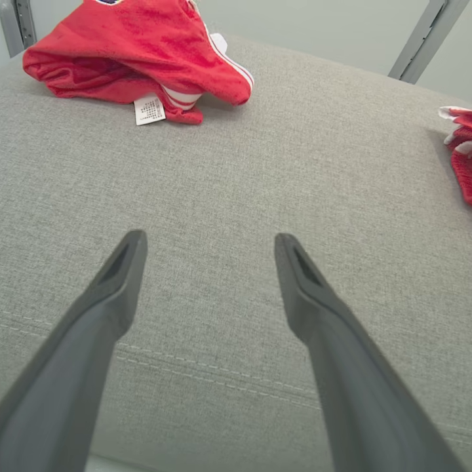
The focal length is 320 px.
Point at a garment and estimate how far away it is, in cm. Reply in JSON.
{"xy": [132, 48], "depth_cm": 25.0}
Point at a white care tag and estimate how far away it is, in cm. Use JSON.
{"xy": [146, 105], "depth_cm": 28.2}
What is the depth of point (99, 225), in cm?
21.5
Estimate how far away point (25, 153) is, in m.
0.242
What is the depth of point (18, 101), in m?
0.283
